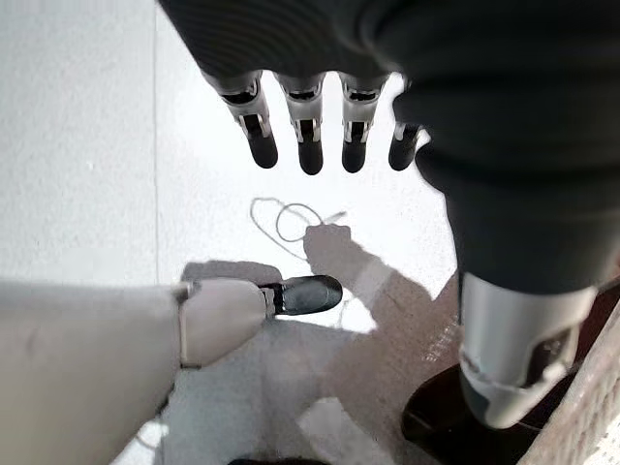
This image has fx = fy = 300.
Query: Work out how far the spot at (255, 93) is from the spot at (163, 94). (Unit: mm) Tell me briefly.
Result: The distance separating the spot at (255, 93) and the spot at (163, 94) is roughly 556 millimetres.
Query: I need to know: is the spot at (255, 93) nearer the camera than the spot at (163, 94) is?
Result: yes
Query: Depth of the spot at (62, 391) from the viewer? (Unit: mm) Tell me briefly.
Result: The range from the camera to the spot at (62, 391) is 127 millimetres.
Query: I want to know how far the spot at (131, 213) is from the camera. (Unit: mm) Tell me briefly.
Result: Seen from the camera, the spot at (131, 213) lies at a depth of 539 millimetres.
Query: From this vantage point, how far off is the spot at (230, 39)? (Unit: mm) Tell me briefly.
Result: The estimated depth of the spot at (230, 39) from the camera is 76 millimetres.
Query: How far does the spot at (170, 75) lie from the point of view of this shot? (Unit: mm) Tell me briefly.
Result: Looking through the camera, the spot at (170, 75) is about 564 millimetres away.
